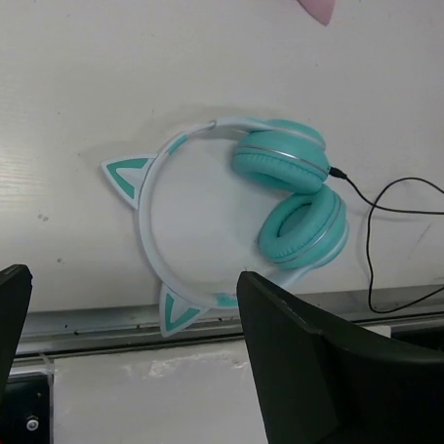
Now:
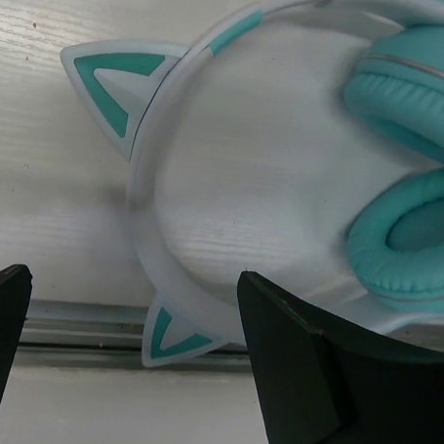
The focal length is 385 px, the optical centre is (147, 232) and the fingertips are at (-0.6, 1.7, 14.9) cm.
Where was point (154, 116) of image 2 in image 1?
[147, 185]
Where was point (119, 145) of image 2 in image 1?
[131, 203]
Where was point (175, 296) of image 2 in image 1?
[173, 283]
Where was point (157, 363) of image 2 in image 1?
[170, 333]
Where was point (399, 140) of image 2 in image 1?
[268, 182]
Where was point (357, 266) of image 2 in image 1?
[266, 251]
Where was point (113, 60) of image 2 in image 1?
[124, 163]
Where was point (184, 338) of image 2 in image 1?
[183, 312]
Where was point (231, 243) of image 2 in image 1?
[195, 251]
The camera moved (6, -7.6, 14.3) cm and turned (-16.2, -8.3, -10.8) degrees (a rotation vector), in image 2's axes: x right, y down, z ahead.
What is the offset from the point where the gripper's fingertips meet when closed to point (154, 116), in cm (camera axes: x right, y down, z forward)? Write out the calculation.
In image 1: (147, 185)
Lens distortion: small
With the camera's turn undone = (147, 185) rotated by (16.2, 8.3, 10.8) degrees = (226, 73)
Parallax in x = 226 − 154 = 72 px
Pixels from centre = 226 − 147 = 79 px
Depth = (focal length × move right − pixels from centre × move ahead) ÷ parallax = (385 × 6 − 79 × 14.3) ÷ 72 = (2310 − 1129.7) ÷ 72 = 1180.3 ÷ 72 = 16.4 cm
Right of the camera = (x − centre x) × depth ÷ focal length = (154 − 147) × 16.4 ÷ 385 = 0.3 cm
Down from the camera = (y − centre y) × depth ÷ focal length = (116 − 232) × 16.4 ÷ 385 = -4.9 cm
Offset = (right, down, depth) − fingertips = (0.3, -4.9, 16.4) − (-0.6, 1.7, 14.9) = (0.9, -6.6, 1.5) cm
Is that point where the fingertips would close? no
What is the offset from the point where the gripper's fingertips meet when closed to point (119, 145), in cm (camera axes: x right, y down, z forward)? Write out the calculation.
In image 1: (131, 203)
Lens distortion: small
With the camera's turn undone = (131, 203) rotated by (16.2, 8.3, 10.8) degrees = (205, 91)
Parallax in x = 205 − 119 = 86 px
Pixels from centre = 205 − 147 = 58 px
Depth = (focal length × move right − pixels from centre × move ahead) ÷ parallax = (385 × 6 − 58 × 14.3) ÷ 86 = (2310 − 829.4) ÷ 86 = 1480.6 ÷ 86 = 17.2 cm
Right of the camera = (x − centre x) × depth ÷ focal length = (119 − 147) × 17.2 ÷ 385 = -1.3 cm
Down from the camera = (y − centre y) × depth ÷ focal length = (145 − 232) × 17.2 ÷ 385 = -3.9 cm
Offset = (right, down, depth) − fingertips = (-1.3, -3.9, 17.2) − (-0.6, 1.7, 14.9) = (-0.7, -5.6, 2.3) cm
Is that point where the fingertips would close? no
